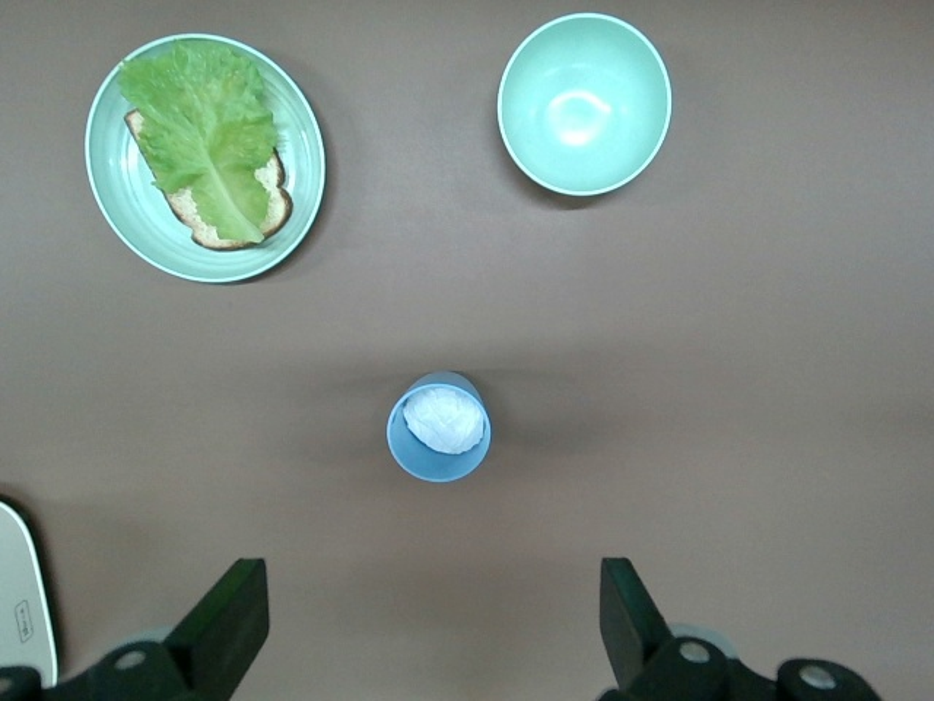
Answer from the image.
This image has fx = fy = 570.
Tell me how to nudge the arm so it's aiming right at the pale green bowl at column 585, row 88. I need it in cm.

10.5 to the right and 25.9 up

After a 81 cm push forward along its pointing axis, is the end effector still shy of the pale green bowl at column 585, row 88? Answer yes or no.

No.

